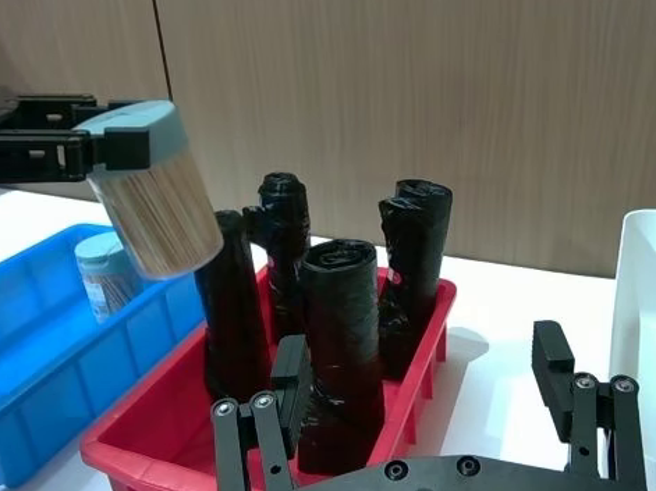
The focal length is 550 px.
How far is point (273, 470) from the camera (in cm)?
11.8
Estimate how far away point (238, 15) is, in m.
0.63
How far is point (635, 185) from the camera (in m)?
0.56
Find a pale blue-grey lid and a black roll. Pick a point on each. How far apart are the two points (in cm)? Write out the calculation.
Pale blue-grey lid: at (155, 116), depth ≈ 25.8 cm
Black roll: at (236, 352), depth ≈ 39.1 cm
Offset in the image plane ≈ 15.6 cm
Depth offset = 39.1 - 25.8 = 13.3 cm
Straight-line distance = sqrt(offset in the image plane^2 + depth offset^2) = sqrt(15.6^2 + 13.3^2) = 20.5 cm
